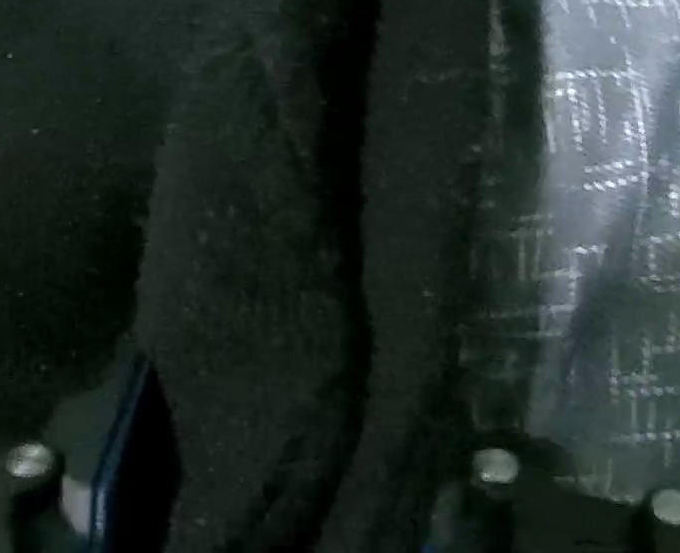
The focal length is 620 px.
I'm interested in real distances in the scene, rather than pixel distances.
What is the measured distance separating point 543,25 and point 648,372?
0.072 m

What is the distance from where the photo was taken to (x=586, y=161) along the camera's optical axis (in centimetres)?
10.9

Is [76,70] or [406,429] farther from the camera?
[76,70]

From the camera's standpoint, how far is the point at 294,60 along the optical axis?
0.103 m

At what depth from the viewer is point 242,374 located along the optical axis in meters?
0.096

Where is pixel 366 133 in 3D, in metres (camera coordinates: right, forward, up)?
(0.005, 0.105, 0.025)

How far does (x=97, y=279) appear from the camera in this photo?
0.372ft

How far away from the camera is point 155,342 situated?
0.099 meters

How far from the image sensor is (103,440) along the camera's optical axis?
0.085 metres

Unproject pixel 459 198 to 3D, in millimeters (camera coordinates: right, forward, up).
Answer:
(20, 101, 13)

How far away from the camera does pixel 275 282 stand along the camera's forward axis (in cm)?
9.7

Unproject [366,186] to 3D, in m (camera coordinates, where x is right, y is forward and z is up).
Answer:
(0.005, 0.103, 0.015)

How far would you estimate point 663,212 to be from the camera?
0.330 feet

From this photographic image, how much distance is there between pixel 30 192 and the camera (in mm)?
114

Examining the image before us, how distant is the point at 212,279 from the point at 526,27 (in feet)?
0.271

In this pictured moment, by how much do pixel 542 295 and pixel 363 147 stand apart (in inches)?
1.63

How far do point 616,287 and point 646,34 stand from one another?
53 millimetres

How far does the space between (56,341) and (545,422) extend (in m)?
0.094

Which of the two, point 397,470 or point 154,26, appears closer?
point 397,470

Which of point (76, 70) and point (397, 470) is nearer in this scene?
point (397, 470)

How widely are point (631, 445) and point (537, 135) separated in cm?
6.0
